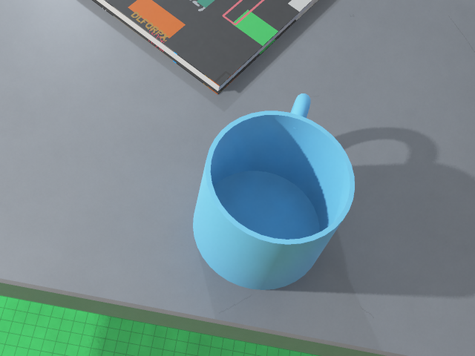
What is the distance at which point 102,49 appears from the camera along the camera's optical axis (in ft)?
1.750

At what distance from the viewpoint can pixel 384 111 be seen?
546 mm

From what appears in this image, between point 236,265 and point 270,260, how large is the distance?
0.027 m

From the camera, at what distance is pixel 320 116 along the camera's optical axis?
0.534 metres

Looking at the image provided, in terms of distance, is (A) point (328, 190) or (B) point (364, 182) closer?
(A) point (328, 190)

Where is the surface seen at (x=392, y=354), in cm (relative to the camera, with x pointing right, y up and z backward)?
(10.0, -11.4, -45.3)

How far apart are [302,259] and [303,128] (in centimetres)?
8.3

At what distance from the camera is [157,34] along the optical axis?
534 mm

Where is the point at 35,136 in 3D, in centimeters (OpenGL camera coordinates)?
(-14.1, 2.9, -48.9)

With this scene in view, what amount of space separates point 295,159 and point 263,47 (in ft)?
0.398

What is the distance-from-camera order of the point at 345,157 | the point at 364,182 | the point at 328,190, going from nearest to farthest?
the point at 345,157 < the point at 328,190 < the point at 364,182

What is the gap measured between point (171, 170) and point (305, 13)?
0.620ft

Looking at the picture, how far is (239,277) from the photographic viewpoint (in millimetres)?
447

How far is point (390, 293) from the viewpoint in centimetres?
47.3

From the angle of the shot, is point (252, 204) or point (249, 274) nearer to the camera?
point (249, 274)

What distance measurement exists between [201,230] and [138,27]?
0.609ft

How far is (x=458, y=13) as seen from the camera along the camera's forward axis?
609mm

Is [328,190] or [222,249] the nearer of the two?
[222,249]

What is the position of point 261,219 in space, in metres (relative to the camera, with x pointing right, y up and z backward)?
(0.016, -0.029, -0.480)

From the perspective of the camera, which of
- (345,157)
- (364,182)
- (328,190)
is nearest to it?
(345,157)

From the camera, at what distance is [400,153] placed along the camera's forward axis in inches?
20.82

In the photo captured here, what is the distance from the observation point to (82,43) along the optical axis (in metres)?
0.533

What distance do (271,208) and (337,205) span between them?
0.058 meters
